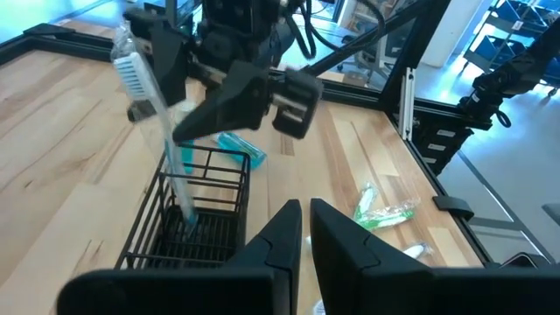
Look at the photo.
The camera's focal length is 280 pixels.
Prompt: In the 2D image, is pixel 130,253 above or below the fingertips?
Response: below

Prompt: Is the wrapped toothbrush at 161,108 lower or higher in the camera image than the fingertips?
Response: higher

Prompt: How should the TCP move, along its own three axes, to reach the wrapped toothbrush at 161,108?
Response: left 0.091 m, then up 0.024 m, then forward 0.093 m

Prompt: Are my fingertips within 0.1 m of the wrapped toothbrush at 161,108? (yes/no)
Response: no

